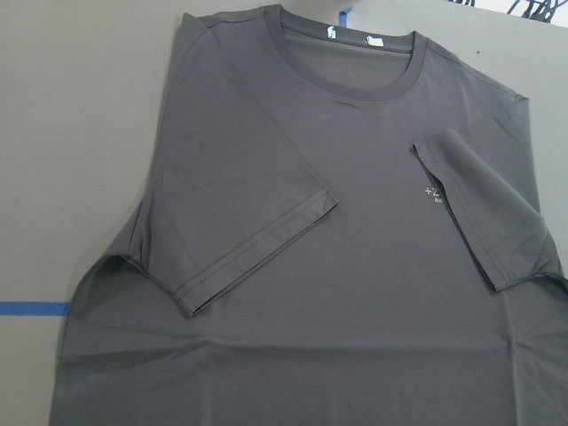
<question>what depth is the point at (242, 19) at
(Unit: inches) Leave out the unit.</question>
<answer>17.6</answer>
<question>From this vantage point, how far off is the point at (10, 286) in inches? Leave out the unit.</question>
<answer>12.2</answer>
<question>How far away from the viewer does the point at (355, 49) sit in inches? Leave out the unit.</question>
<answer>18.6</answer>
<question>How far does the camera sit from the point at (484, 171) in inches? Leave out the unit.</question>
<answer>17.7</answer>
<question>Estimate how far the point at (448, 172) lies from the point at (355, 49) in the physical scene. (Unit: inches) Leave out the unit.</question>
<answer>6.9</answer>
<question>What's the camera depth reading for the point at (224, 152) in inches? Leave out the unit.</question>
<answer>15.3</answer>
